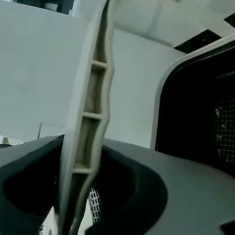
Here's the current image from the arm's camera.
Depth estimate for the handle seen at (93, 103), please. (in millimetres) About 88 mm.
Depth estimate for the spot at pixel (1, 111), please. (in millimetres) About 208 mm.
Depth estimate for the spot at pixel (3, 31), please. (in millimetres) About 193 mm.
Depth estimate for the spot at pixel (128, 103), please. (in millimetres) About 316 mm.
